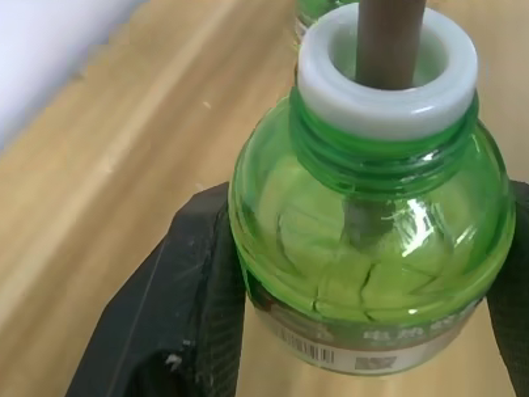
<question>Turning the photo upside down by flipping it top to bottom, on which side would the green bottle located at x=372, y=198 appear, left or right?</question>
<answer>right</answer>
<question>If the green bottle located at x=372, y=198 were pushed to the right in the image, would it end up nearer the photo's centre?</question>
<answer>no</answer>
